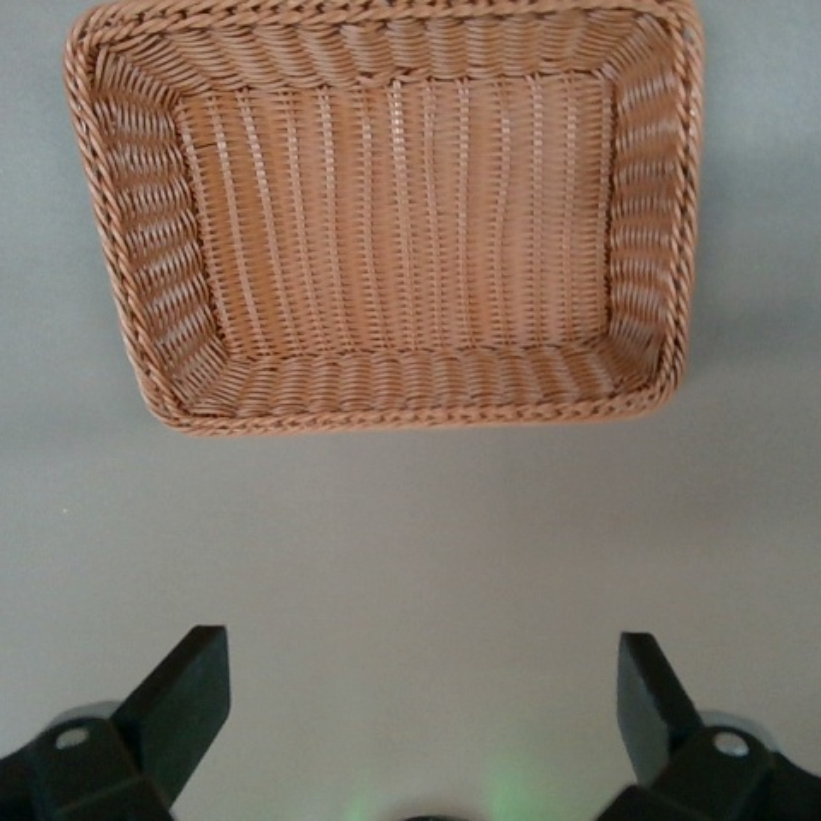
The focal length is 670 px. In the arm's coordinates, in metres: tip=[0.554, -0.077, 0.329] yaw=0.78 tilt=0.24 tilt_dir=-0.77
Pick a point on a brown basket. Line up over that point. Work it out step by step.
Brown basket: at (409, 413)
Where the gripper would land: (448, 363)
Gap right in the image: about -0.025 m
Gap up in the image: about -0.022 m
Image right, in the arm's axes = (cos(yaw), sin(yaw)) = (cos(0.78), sin(0.78)) = (0.711, 0.703)
Image up, in the arm's axes = (-sin(yaw), cos(yaw)) = (-0.703, 0.711)
Move = gap right * image right + gap up * image up = -0.025 * (0.711, 0.703) + (-0.022) * (-0.703, 0.711) = (-0.002, -0.033) m
Target = tip + move = (0.554, -0.077) + (-0.002, -0.033) = (0.552, -0.110) m
Length of the move = sqrt((-0.002)^2 + (-0.033)^2) = 0.033 m
Lined up before moving (within 0.02 m)? 0.033 >= 0.02, so no
